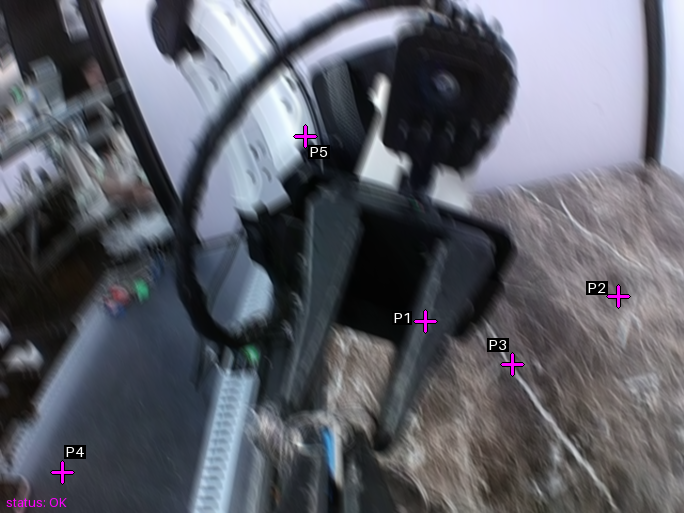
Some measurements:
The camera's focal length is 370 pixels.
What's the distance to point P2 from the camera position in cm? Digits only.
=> 33.9
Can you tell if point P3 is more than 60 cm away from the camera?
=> no
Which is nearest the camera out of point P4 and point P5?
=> point P5
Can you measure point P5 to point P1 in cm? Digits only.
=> 19.7
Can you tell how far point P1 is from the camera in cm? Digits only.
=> 11.2
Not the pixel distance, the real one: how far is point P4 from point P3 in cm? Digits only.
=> 54.5
